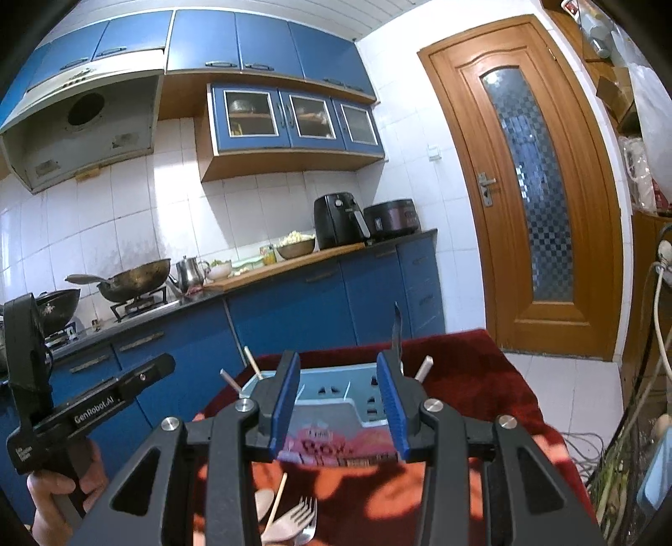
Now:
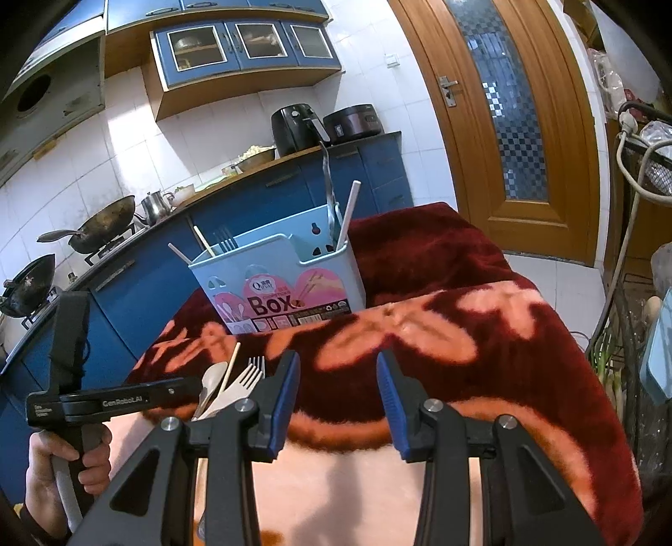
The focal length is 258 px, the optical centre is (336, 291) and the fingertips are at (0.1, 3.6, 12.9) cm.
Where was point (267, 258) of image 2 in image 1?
[331, 417]
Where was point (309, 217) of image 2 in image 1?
[369, 372]
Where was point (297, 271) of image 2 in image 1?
[358, 430]
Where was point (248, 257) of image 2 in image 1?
[312, 412]
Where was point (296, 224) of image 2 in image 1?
[356, 375]
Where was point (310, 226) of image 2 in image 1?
[370, 379]
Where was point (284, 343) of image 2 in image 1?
[333, 484]
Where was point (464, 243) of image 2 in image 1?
[505, 395]
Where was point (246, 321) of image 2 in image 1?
[293, 453]
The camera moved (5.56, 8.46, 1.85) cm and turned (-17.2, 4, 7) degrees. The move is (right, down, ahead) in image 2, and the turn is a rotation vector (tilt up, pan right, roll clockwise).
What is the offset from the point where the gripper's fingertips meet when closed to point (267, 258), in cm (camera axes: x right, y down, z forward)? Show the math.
Match in image 1: (331, 417)
Lens distortion: too large to triangulate
Depth by eye ≈ 25.0 cm
Right of the camera ≈ -6.9 cm
Down from the camera ≈ -3.3 cm
From the fingertips = (right, down, depth) - fingertips = (-6.9, -3.3, 25.0) - (0.1, 3.6, 12.9) = (-7.0, -6.9, 12.1) cm
Between the fingers? no
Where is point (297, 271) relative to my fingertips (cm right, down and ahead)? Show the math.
Match in image 1: (358, 430)
Lens distortion: too large to triangulate
Depth by eye ≈ 25.7 cm
Right of the camera = (x - centre x) × depth / focal length = (297 - 336) × 25.7 / 258 = -3.9 cm
Down from the camera = (y - centre y) × depth / focal length = (271 - 291) × 25.7 / 258 = -2.0 cm
From the fingertips = (right, down, depth) - fingertips = (-3.9, -2.0, 25.7) - (0.1, 3.6, 12.9) = (-4.0, -5.6, 12.8) cm
Between the fingers? no
